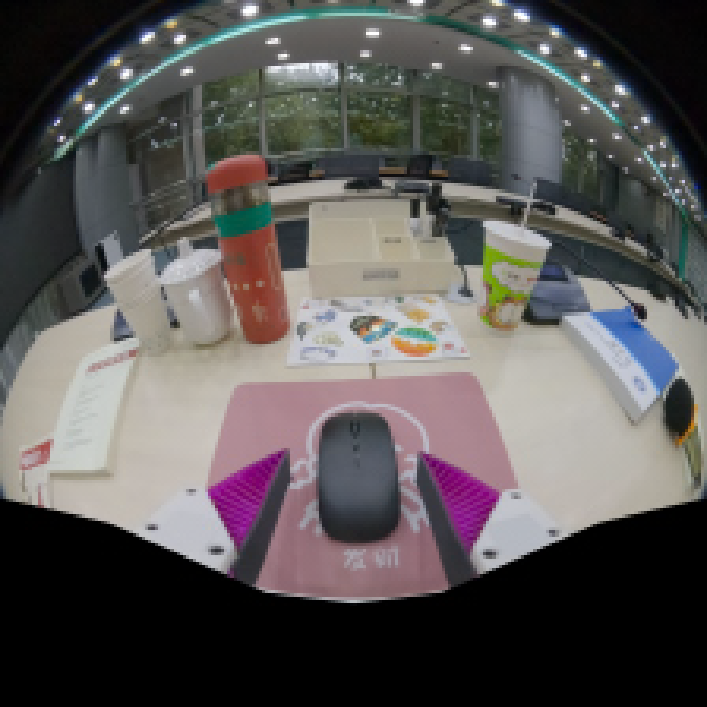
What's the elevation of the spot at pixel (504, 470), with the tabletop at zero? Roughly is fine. It's 0 mm up.
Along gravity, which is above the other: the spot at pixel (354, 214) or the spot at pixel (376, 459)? It's the spot at pixel (354, 214).
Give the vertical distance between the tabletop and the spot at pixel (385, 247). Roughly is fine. Its height is 62 mm.
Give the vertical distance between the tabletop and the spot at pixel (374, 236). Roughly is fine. Its height is 74 mm.
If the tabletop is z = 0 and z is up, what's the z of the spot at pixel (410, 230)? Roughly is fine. Its height is 82 mm.
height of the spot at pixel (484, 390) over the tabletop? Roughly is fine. It's 0 mm up.
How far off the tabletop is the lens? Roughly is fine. It's 209 mm up.
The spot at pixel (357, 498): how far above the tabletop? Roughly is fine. It's 26 mm up.
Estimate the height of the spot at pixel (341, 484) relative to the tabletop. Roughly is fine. Its height is 25 mm.
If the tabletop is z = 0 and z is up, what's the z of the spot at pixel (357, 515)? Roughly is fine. It's 26 mm up.
